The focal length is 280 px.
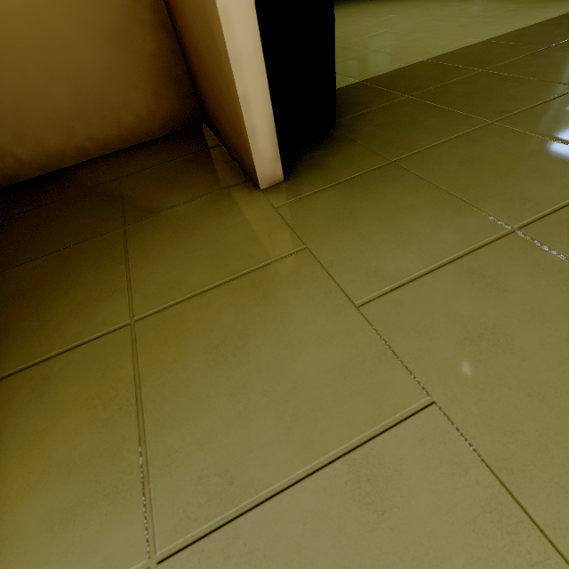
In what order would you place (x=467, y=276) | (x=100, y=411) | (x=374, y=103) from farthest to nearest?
(x=374, y=103)
(x=467, y=276)
(x=100, y=411)

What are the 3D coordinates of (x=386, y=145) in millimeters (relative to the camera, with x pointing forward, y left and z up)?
(1179, -422, 576)

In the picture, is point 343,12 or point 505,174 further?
point 343,12

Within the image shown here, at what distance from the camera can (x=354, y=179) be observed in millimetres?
1046

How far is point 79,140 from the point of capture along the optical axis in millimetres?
1533

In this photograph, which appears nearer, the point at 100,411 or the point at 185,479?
the point at 185,479

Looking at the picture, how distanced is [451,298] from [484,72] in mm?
1655

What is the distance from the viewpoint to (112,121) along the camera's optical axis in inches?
60.6

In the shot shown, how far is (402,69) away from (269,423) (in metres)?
2.20

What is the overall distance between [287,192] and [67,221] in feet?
3.00

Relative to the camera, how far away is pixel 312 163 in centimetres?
118

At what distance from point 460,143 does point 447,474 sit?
1145 mm

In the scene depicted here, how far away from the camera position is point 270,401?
56cm

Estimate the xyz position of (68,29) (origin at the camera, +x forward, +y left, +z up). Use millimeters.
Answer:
(1269, 961, 1136)

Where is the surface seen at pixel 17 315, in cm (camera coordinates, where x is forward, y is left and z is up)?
(84, 79, -9)

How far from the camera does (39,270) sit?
97cm

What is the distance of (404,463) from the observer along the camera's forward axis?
1.51 ft

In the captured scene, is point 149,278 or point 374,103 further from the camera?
point 374,103

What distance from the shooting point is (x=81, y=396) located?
63cm

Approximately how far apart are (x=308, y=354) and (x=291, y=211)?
1.77 ft

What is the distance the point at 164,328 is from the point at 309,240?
0.47 metres

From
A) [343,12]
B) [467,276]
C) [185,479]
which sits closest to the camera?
[185,479]

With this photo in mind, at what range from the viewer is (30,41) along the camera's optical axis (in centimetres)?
125
